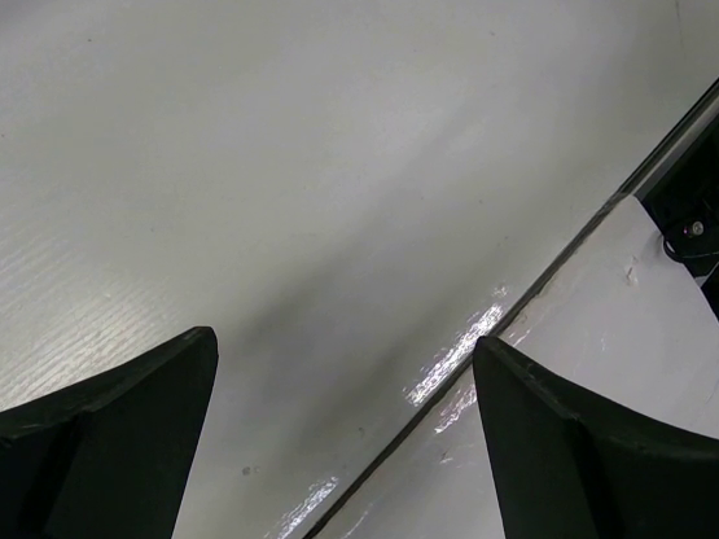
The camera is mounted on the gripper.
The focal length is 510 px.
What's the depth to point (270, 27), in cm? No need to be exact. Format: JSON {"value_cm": 29}
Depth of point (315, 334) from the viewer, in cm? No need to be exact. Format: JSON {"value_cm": 27}
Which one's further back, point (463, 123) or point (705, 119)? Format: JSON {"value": "point (705, 119)"}
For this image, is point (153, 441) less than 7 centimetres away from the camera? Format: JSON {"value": false}
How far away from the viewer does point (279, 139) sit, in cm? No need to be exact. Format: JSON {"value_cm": 28}
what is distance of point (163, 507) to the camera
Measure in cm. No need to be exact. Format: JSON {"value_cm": 11}
